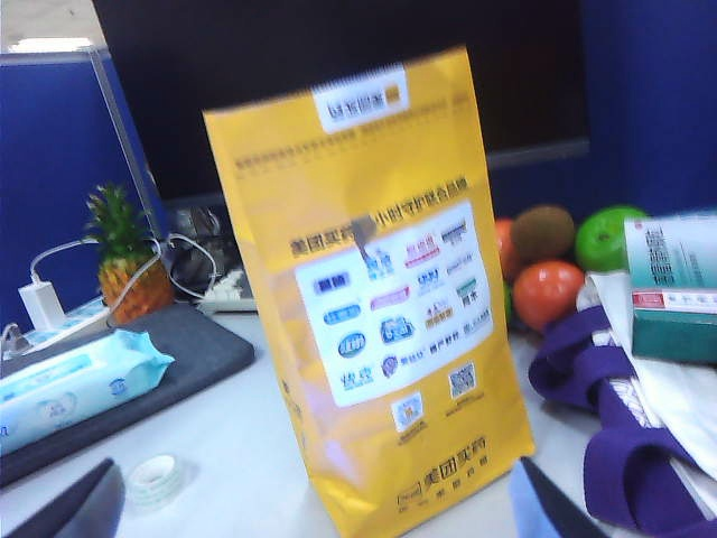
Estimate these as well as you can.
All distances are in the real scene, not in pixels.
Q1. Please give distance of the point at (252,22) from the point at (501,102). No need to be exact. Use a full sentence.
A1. The straight-line distance between the point at (252,22) and the point at (501,102) is 318 millimetres.

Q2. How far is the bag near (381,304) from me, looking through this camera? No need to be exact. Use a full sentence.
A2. The estimated depth of the bag near (381,304) from the camera is 271 millimetres.

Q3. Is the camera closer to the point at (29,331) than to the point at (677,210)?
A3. no

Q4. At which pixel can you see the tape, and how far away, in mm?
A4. (155,481), 430 millimetres

